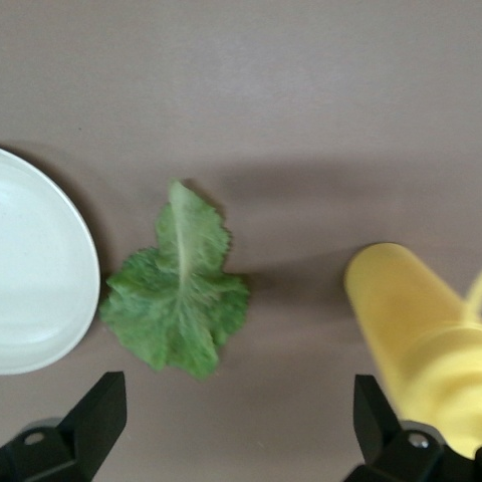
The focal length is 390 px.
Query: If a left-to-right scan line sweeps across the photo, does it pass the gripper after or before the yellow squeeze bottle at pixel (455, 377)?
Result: Before.
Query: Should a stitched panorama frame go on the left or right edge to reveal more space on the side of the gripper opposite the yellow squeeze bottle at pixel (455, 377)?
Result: Left.
